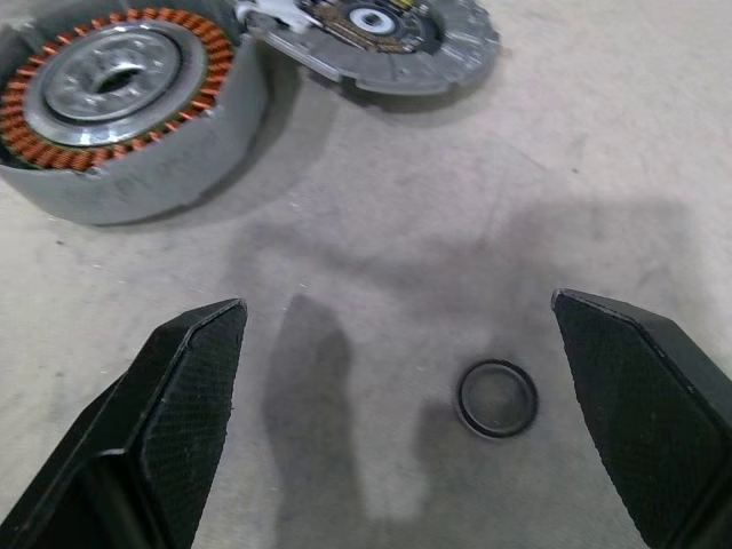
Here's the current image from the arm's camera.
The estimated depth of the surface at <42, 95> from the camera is 138 millimeters.
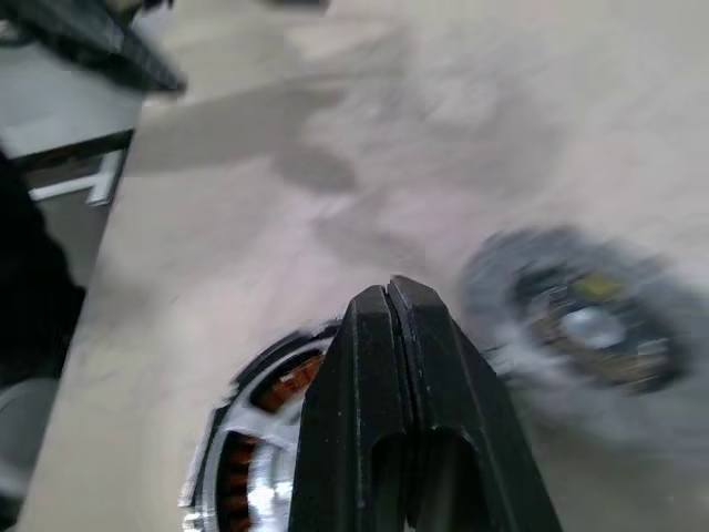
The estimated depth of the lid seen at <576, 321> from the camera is 139 millimeters.
